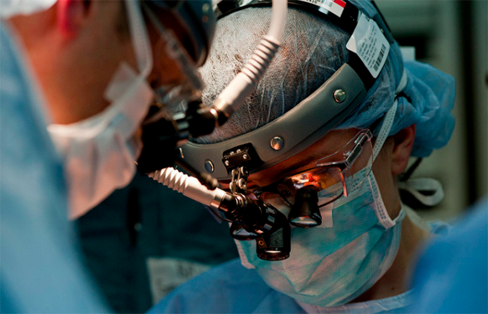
what is distance between the loupe lens at (275, 240) and the clear safety glasses at (325, 175)
Measure in mm.

76 mm.

From the camera's point of view, which is nearer: the clear safety glasses at (325, 175) or point (117, 21)?

Point (117, 21).

Looking at this photo, what's the depth of the eyeglass frame at (338, 164), in mm?

646 mm.

For this photo, is point (385, 126) or point (76, 138) closer to the camera?

Point (76, 138).

Depth to the loupe lens at (275, 240), please. Measure in mm.

631 mm.

Work out how far point (26, 98) is from the camera's viewpoint. Measure in mm.

414 mm.

